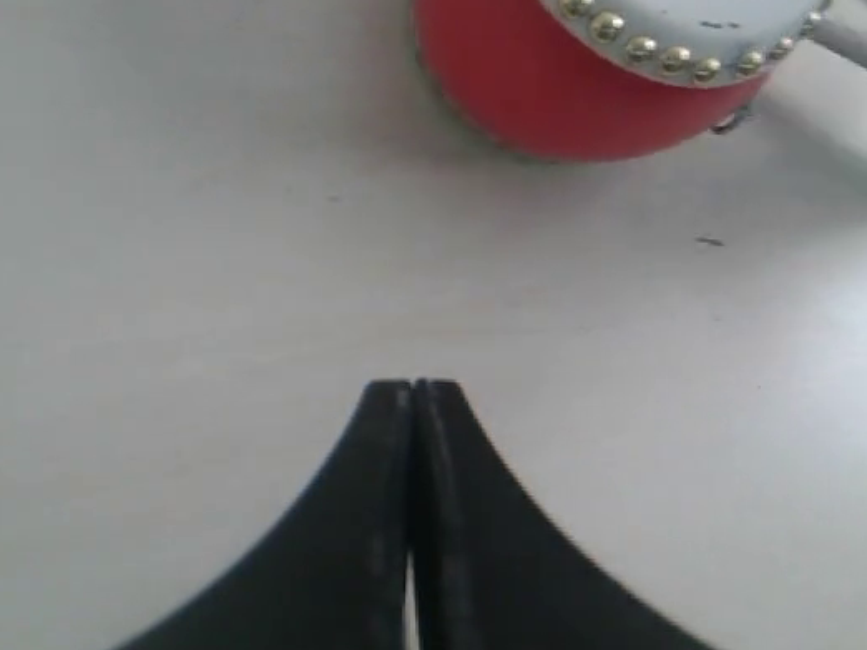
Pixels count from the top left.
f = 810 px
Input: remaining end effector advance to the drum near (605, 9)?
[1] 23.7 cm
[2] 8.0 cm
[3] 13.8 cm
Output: 3
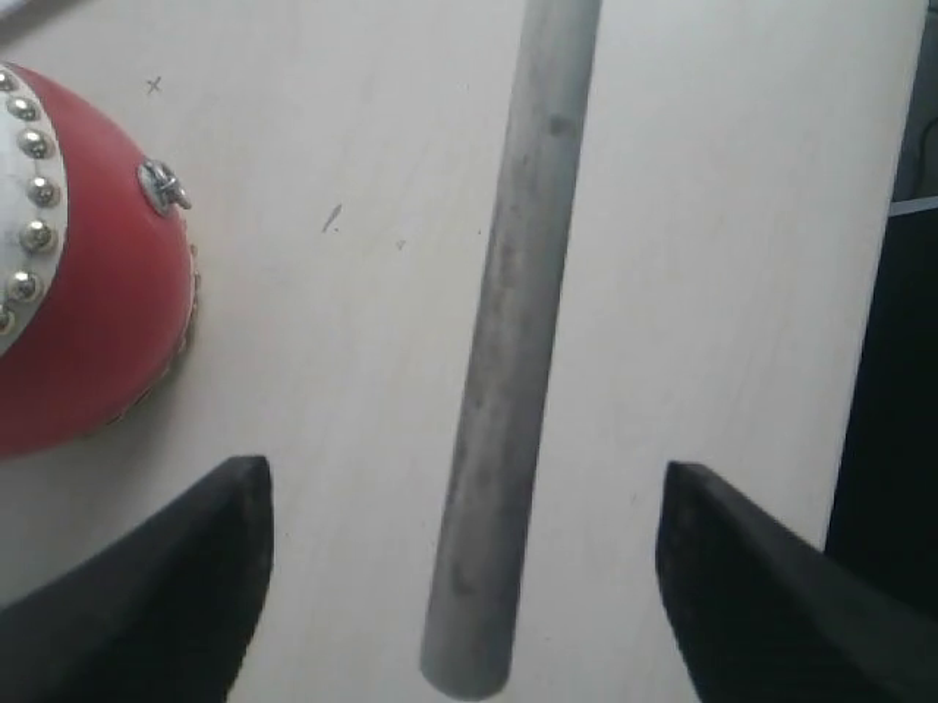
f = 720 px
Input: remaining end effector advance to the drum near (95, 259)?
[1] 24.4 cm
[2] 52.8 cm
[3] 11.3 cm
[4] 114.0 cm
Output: 3
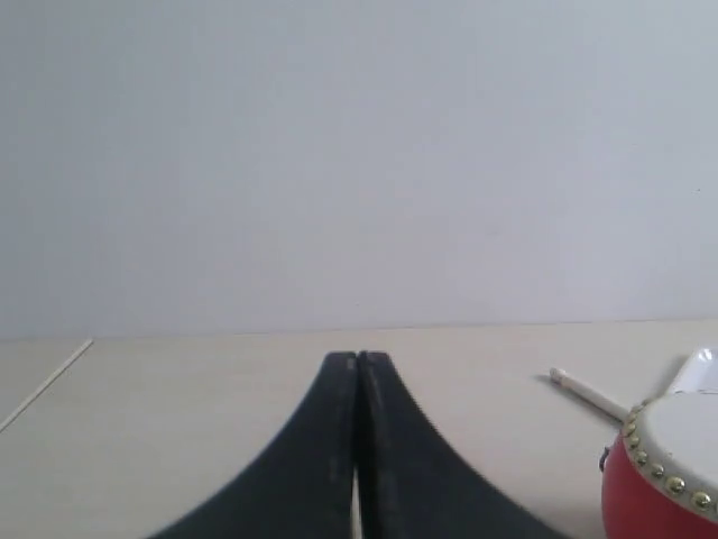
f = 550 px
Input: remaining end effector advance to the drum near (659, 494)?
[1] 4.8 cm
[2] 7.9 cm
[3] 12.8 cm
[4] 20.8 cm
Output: 3
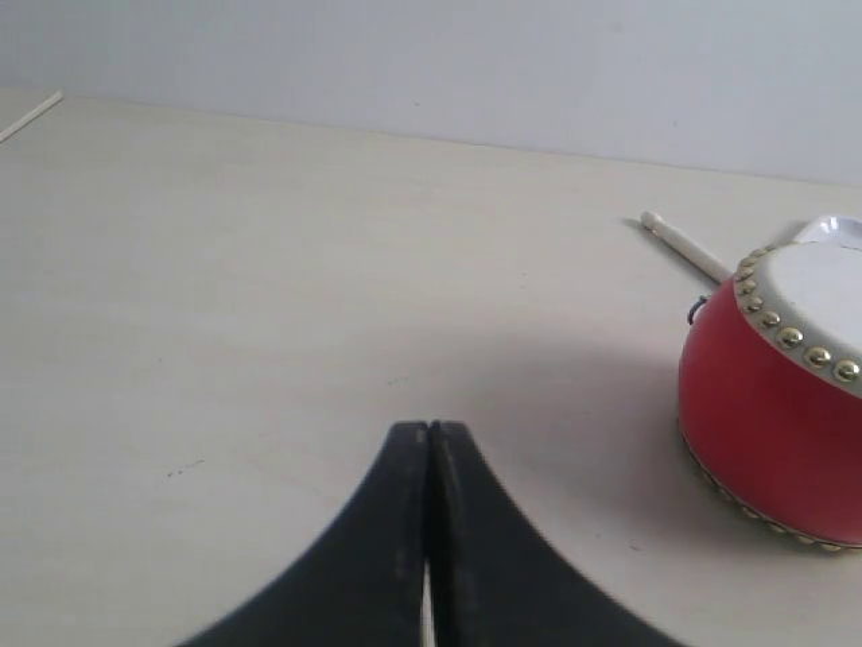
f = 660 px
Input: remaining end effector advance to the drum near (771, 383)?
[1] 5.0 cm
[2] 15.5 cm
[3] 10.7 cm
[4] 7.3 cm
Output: 2
